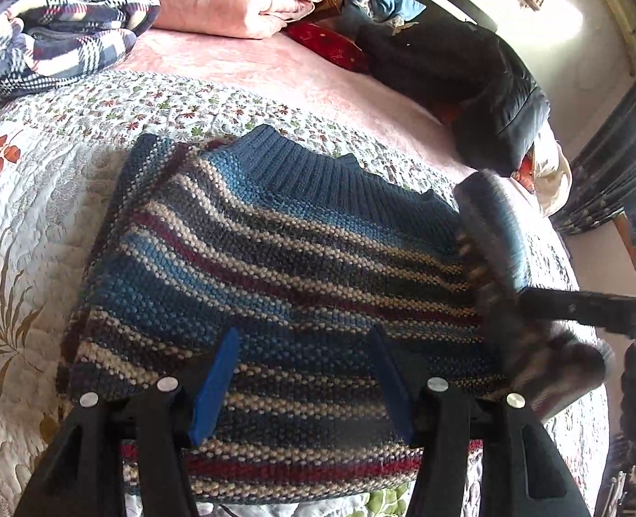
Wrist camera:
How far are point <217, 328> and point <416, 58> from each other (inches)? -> 29.8 inches
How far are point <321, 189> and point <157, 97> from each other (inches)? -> 8.6 inches
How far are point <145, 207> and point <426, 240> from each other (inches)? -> 8.3 inches
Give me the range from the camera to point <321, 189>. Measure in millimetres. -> 217 millimetres
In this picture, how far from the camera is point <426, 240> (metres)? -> 0.229 metres
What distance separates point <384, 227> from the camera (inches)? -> 8.5 inches
